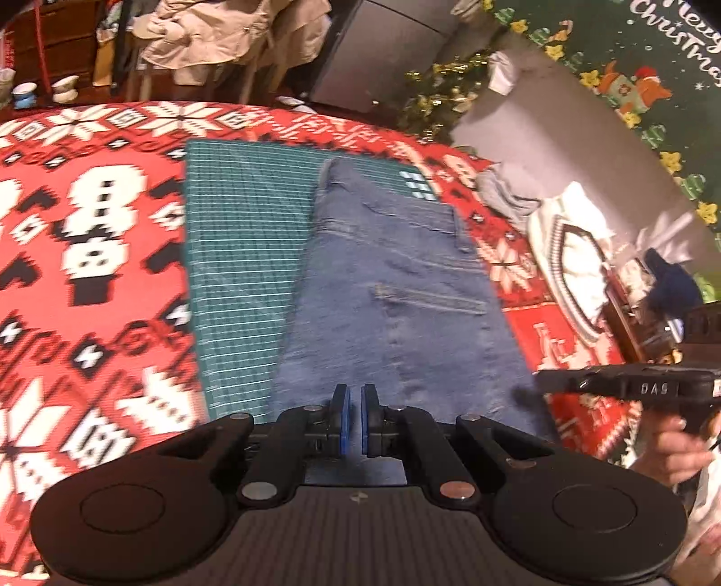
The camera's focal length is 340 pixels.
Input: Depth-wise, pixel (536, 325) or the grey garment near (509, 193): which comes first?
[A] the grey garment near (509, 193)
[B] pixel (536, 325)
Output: B
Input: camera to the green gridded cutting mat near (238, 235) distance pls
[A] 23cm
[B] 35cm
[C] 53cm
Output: A
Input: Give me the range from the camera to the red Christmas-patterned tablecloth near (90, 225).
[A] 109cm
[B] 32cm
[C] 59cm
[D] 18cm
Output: D
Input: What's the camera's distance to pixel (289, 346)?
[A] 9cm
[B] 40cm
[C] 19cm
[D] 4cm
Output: C
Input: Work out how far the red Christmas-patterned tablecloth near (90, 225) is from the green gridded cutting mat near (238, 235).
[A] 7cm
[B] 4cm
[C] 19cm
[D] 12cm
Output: D
